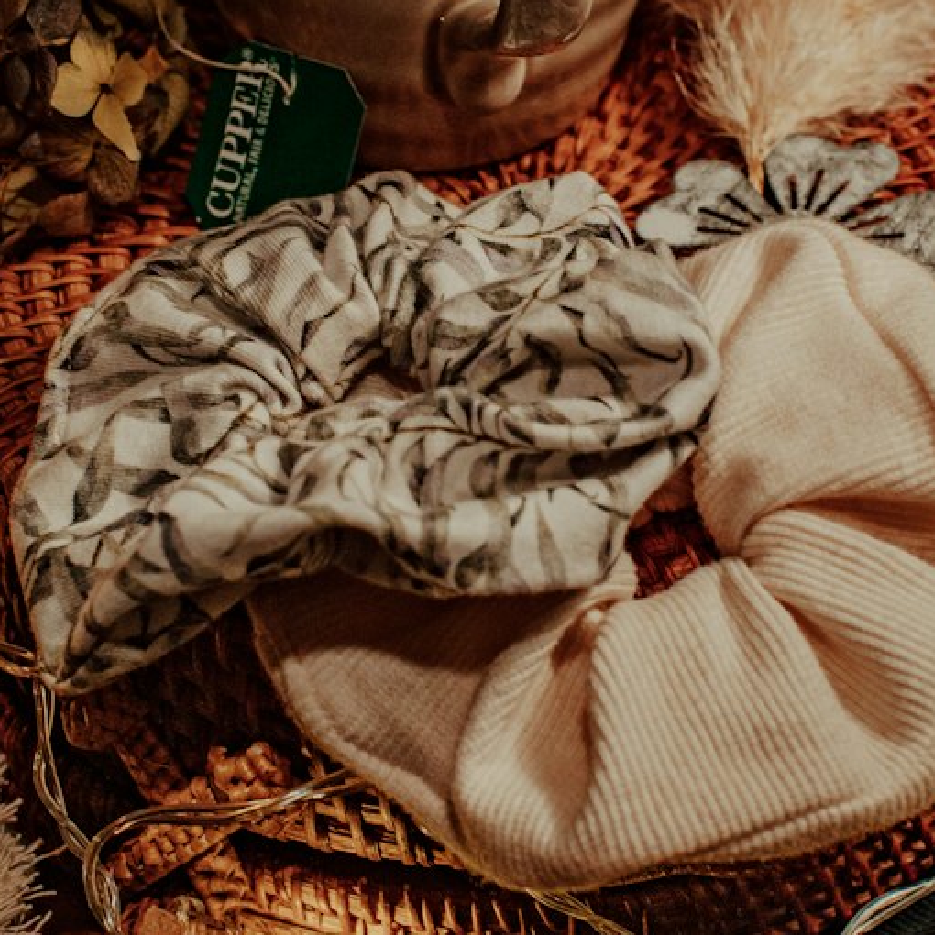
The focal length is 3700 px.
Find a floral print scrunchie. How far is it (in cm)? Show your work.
Pixel: (352, 411)
Edges: (15, 517), (697, 310)
Size in pixels = √((697 − 15)² + (517 − 310)²) = 713 px
Actual size ≈ 11.4 cm
Depth = focal length × actual size / size in pixels = 3700 × 11.4 / 713 = 59.2 cm
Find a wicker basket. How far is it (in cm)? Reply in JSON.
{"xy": [228, 701], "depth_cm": 60.1}
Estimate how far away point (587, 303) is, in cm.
59.4
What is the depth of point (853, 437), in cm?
59.5
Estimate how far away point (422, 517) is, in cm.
56.5
